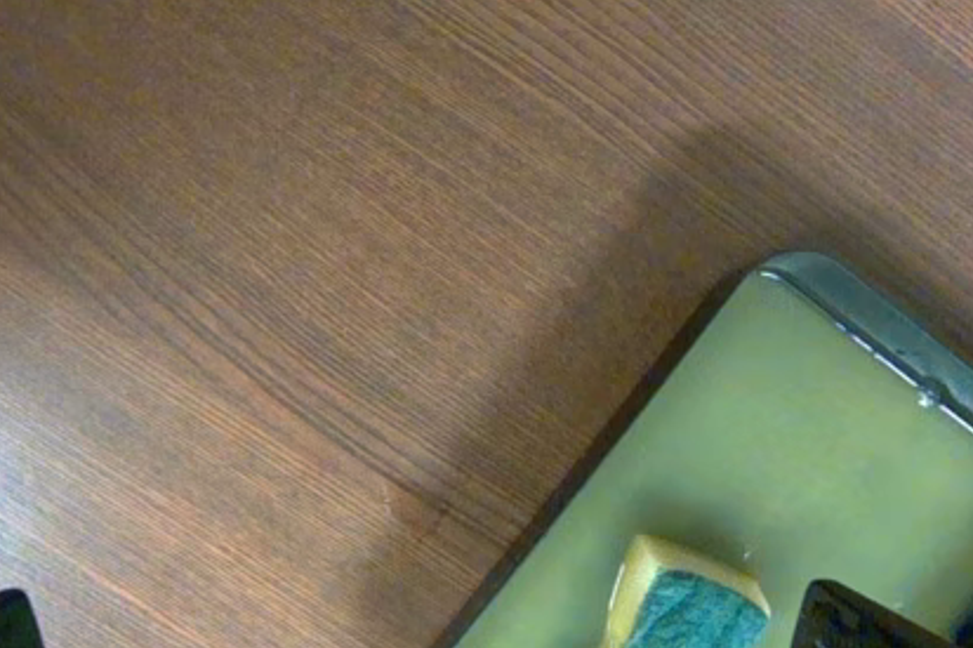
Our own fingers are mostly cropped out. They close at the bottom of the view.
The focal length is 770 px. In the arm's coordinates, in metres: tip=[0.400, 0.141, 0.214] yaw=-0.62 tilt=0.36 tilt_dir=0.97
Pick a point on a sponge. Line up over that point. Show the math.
Sponge: pixel (691, 613)
Where the gripper would land: (426, 390)
Gap right in the picture ≈ 0.103 m
Gap up in the picture ≈ -0.082 m
Picture right, in the arm's axes = (cos(yaw), sin(yaw)) = (cos(-0.62), sin(-0.62)) = (0.814, -0.581)
Picture up, in the arm's axes = (-sin(yaw), cos(yaw)) = (0.581, 0.814)
Move = gap right × picture right + gap up × picture up = 0.103 × (0.814, -0.581) + (-0.082) × (0.581, 0.814) = (0.036, -0.127) m
New position = tip + move = (0.400, 0.141) + (0.036, -0.127) = (0.436, 0.014) m
Length of the move = √(0.036² + (-0.127)²) = 0.132 m
Lined up before the move (within 0.02 m)? 0.132 ≥ 0.02, so no
